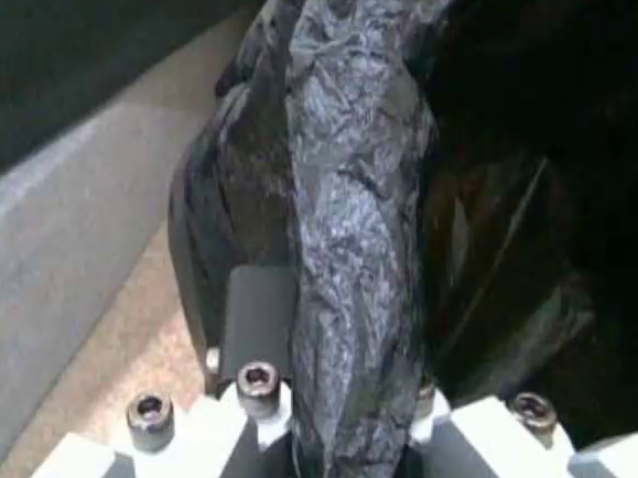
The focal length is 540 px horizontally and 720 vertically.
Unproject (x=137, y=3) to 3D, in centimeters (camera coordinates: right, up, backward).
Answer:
(-16.6, 16.1, -47.8)

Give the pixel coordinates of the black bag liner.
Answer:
(359, 174)

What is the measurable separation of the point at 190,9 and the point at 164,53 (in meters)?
0.045

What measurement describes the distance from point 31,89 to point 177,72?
229 millimetres

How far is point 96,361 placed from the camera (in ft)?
1.721

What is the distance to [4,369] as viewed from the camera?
42.5 cm

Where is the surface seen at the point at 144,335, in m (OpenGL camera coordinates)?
(-0.184, -0.076, -0.551)

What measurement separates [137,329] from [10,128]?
222 millimetres

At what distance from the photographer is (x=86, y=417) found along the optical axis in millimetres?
480

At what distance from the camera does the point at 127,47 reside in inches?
19.20

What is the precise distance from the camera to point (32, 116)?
407 millimetres

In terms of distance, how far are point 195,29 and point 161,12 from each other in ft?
0.241

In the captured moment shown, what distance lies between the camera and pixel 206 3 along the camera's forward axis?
23.09 inches

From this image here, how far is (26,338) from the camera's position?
445 mm

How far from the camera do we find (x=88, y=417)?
0.480 metres
